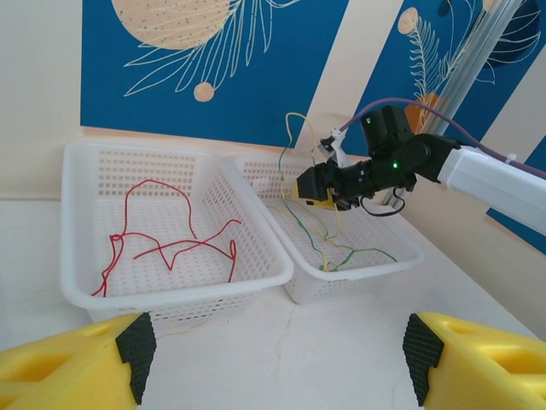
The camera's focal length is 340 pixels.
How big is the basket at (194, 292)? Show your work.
Real span: about 26.5 cm
Edge pixels: (61, 233), (280, 244)
Apparent span = sqrt((280 - 61)^2 + (244 - 233)^2) = 219 px
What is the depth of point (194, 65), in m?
0.55
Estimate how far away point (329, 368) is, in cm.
45.1
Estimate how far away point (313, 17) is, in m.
0.59
